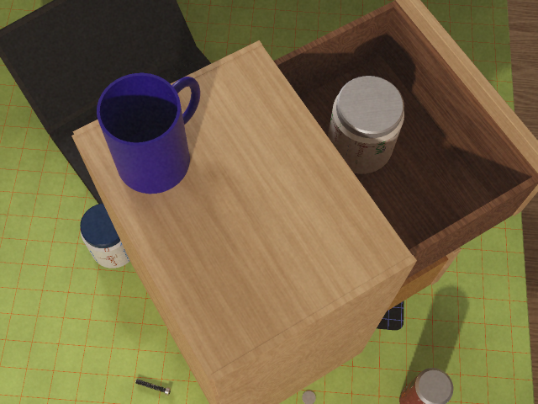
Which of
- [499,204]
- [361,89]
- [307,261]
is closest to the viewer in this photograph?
[307,261]

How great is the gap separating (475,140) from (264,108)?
0.911 feet

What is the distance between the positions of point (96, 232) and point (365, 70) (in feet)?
1.55

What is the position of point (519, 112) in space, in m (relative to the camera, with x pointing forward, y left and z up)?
(2.391, -0.803, 0.286)

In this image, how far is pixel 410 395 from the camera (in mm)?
1069

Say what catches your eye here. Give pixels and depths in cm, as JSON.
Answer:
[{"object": "bolt", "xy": [154, 386], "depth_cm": 114.8}]

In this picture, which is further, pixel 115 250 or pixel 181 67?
pixel 181 67

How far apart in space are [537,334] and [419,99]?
1324mm

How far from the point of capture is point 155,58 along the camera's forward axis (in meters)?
1.36

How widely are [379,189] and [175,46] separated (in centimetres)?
58.4

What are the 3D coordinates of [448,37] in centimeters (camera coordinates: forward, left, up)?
(90.4, -21.7, 19.9)

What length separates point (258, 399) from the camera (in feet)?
3.25

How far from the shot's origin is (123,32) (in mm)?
1317

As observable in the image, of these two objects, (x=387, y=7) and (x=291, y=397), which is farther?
(x=291, y=397)

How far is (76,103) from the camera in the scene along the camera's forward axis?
1321 mm

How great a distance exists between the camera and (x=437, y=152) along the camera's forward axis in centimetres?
99.0

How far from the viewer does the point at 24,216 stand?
4.159ft

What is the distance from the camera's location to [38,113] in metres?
1.29
